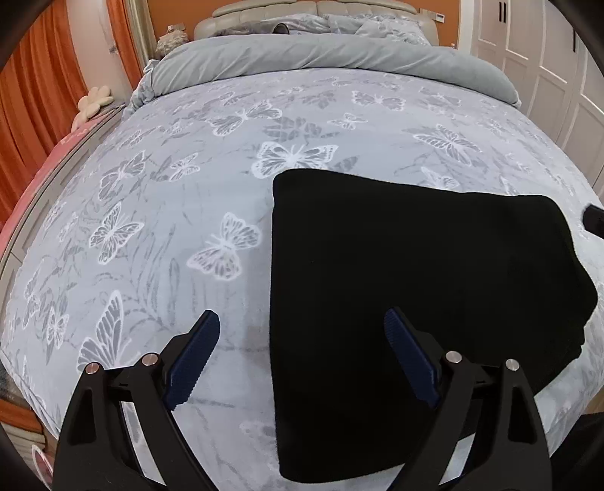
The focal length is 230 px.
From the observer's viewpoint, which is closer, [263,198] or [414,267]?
[414,267]

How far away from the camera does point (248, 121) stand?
0.393 meters

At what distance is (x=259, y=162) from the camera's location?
299 mm

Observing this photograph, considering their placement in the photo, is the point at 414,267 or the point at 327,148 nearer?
the point at 414,267

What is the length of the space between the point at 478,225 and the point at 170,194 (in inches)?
14.15

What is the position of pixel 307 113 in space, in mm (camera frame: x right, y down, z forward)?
(12, -252, 392)

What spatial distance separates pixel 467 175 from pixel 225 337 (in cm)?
35.9

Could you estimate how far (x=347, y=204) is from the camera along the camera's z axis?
177 mm

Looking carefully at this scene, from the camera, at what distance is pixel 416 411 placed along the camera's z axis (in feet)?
0.325

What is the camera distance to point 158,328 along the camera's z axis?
0.171 m

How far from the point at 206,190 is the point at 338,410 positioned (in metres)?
0.273

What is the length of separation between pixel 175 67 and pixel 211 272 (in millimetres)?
1018

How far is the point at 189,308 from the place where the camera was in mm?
182

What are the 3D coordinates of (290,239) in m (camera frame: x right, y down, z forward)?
(-0.007, -0.005, 0.168)

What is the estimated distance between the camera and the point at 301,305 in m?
0.141

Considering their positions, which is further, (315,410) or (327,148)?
(327,148)

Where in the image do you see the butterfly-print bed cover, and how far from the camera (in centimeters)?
[151, 189], 29.4 centimeters

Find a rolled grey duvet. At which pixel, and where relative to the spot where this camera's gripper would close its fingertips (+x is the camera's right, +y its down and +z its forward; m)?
[321,57], offset (0.076, -0.725, 0.514)

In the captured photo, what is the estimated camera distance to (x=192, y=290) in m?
0.193
